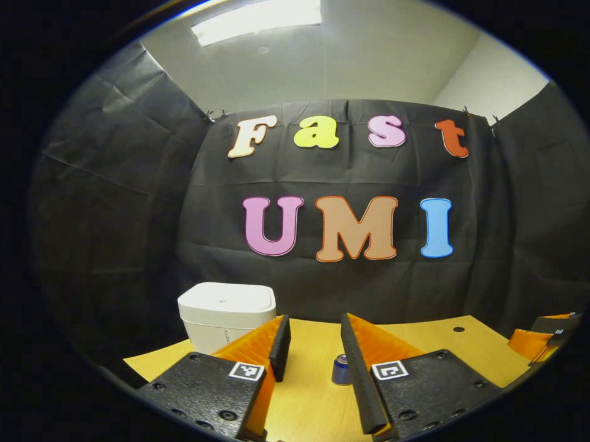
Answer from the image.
How far is the spot at (432, 277) away from the spot at (257, 342) (centimeters)?
80.3 centimeters.
Can you tell how far the spot at (206, 345) is from the camera (centimeters)?
28.8 centimeters.
How far does the camera sit from the spot at (432, 277) (centimeters)?
62.2 centimeters.
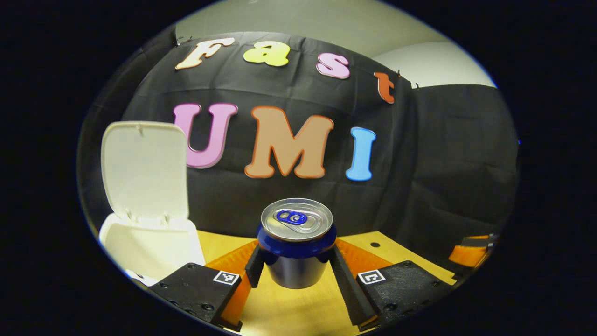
How far is the spot at (227, 224) away from the spot at (268, 70) (centimeters)?
79.7 centimeters.
Can you tell how far the spot at (227, 224) is from the camera (centimeters)?
55.8 centimeters.
How far does the camera sit from the spot at (225, 170) (centimeters)?
52.5 centimeters.
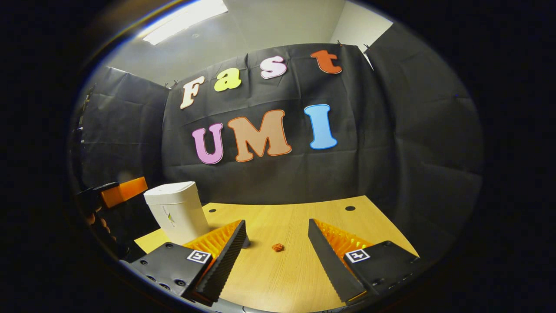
How far is the spot at (166, 200) away from the spot at (343, 161) (centimeters)?
91.9 centimeters.
Can you tell how far the spot at (306, 219) is from the camera (centimeters)?
65.8 centimeters.
How far does the camera sit from the spot at (196, 164) (centimeters)?
97.8 centimeters.
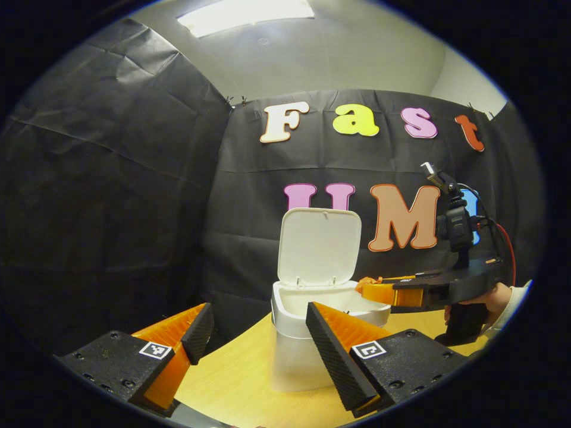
How far is the spot at (339, 341) away from the spot at (171, 189) (centimeters)?
72.5 centimeters.
Can you tell how far the spot at (171, 189) is from the camera (centimeters)?
60.9 centimeters.
How far does the camera sit from the spot at (221, 242) (centimeters)?
90.3 centimeters.
